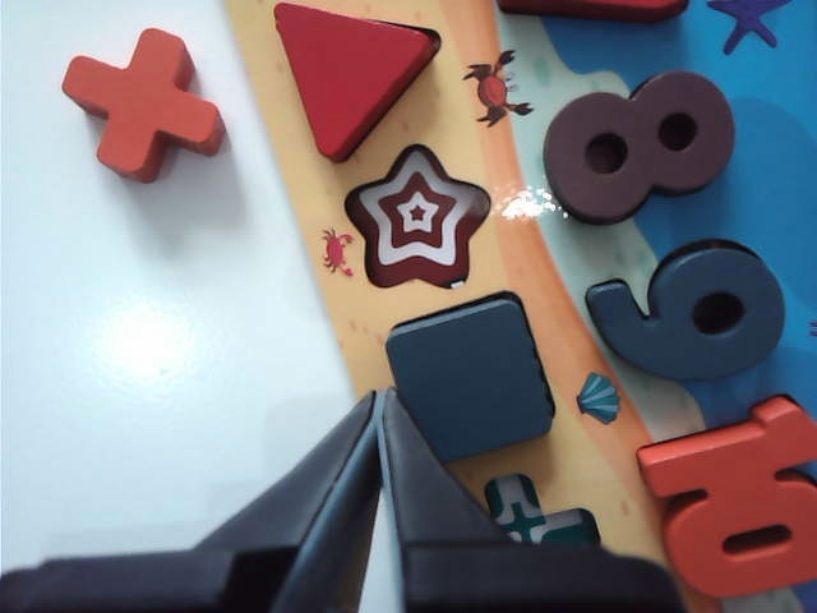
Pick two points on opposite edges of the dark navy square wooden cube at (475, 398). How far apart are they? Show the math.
Actual size ≈ 3.2 cm
Edge pixels: (448, 310), (491, 448)
Apparent size = √((491 − 448)² + (448 − 310)²) = 145 px
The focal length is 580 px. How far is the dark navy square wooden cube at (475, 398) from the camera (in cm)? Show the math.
Depth = focal length × actual size / apparent size = 580 × 3.2 / 145 = 12.8 cm
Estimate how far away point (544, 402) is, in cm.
12.8
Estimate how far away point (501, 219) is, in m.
0.137
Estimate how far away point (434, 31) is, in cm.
13.5
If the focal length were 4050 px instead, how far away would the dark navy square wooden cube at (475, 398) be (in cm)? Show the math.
Depth = focal length × actual size / apparent size = 4050 × 3.2 / 145 = 89.4 cm
